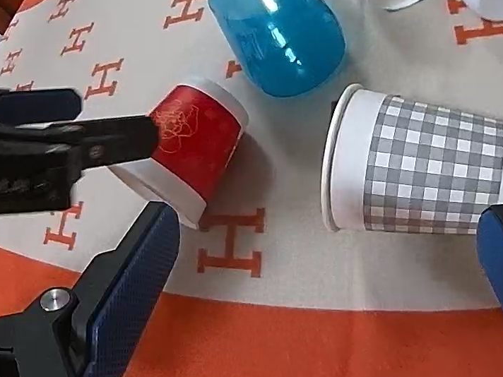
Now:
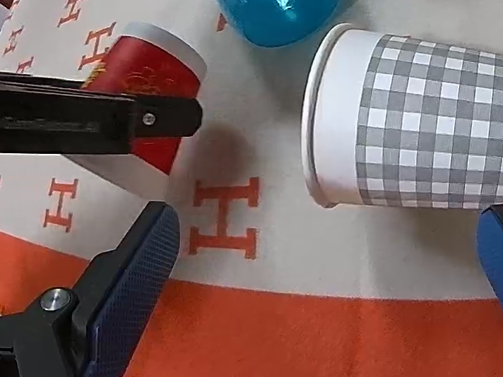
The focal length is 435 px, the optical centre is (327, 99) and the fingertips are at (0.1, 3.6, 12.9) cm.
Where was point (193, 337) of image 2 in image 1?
[198, 347]
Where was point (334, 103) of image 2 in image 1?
[349, 147]
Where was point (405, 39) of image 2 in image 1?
[403, 100]
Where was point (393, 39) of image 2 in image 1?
[395, 99]
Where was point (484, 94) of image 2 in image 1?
[464, 144]
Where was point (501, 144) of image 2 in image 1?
[475, 182]
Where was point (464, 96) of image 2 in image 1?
[449, 145]
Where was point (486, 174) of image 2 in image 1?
[463, 205]
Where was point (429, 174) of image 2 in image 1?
[420, 204]
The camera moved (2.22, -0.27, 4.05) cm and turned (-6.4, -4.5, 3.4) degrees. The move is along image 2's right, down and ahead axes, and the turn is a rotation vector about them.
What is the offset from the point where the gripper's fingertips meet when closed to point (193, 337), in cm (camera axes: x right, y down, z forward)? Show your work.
Same point in image 1: (198, 347)
Lens distortion: large, but it has little effect on this depth
With the camera's turn undone = (198, 347) rotated by (6.4, 4.5, -3.4) degrees = (253, 288)
Shift in x = 253 - 193 = 60 px
Pixels from centre = 253 - 327 = -74 px
Depth = (focal length * move right - pixels from centre * move ahead) / shift = (435 * 2.22 - (-74) * 4.05) / 60 = (965.7 - (-299.7)) / 60 = 1265.4 / 60 = 21.1 cm
Right of the camera: about -7.6 cm
Down from the camera: about 13.4 cm
From the fingertips = (right, down, depth) - fingertips = (-7.6, 13.4, 21.1) - (0.1, 3.6, 12.9) = (-7.7, 9.8, 8.2) cm
Is that point where the fingertips would close? no
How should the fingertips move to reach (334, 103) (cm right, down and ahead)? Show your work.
Same point in image 1: (349, 147)
Lens distortion: small
With the camera's turn undone = (349, 147) rotated by (6.4, 4.5, -3.4) degrees = (385, 96)
Shift in x = 385 - 334 = 51 px
Pixels from centre = 385 - 327 = 58 px
Depth = (focal length * move right - pixels from centre * move ahead) / shift = (435 * 2.22 - 58 * 4.05) / 51 = (965.7 - 234.9) / 51 = 730.8 / 51 = 14.3 cm
Right of the camera = (x - centre x) * depth / focal length = (334 - 327) * 14.3 / 435 = 0.2 cm
Down from the camera = (y - centre y) * depth / focal length = (103 - 99) * 14.3 / 435 = 0.1 cm
From the fingertips = (right, down, depth) - fingertips = (0.2, 0.1, 14.3) - (0.1, 3.6, 12.9) = (0.1, -3.5, 1.4) cm
Is that point where the fingertips would close? no
